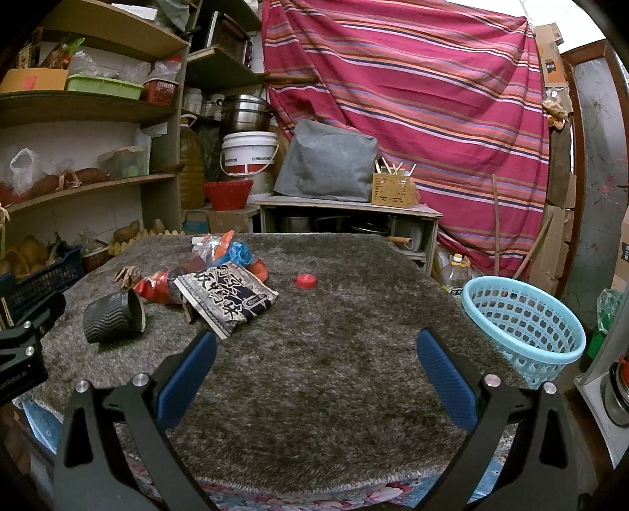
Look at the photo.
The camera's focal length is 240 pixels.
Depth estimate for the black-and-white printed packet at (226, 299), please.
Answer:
26.9 centimetres
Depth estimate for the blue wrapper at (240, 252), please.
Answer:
38.7 centimetres
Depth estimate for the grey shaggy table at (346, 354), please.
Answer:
22.8 centimetres
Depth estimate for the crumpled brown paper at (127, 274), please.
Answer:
32.6 centimetres
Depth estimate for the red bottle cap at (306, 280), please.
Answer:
37.4 centimetres
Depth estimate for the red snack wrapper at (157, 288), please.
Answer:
27.2 centimetres
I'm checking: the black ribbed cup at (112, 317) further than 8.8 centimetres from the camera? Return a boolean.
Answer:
True
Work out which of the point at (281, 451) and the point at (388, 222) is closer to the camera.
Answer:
The point at (281, 451)
